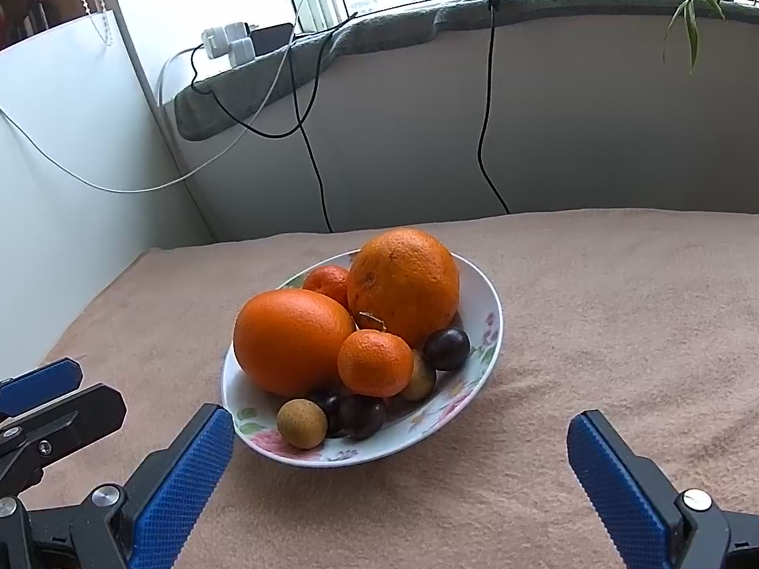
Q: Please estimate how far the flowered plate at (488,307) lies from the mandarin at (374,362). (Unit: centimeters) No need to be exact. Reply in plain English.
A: The mandarin at (374,362) lies at a distance from the flowered plate at (488,307) of about 8 centimeters.
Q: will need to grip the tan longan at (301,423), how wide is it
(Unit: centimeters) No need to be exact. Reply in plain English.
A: The real-world width of the tan longan at (301,423) is close to 3 centimeters.
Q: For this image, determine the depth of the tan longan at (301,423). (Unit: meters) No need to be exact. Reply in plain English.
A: From the viewpoint of this photo, the tan longan at (301,423) is 0.19 meters away.
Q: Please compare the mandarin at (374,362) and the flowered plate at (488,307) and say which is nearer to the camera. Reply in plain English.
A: Between the mandarin at (374,362) and the flowered plate at (488,307), the one that comes first in depth is the mandarin.
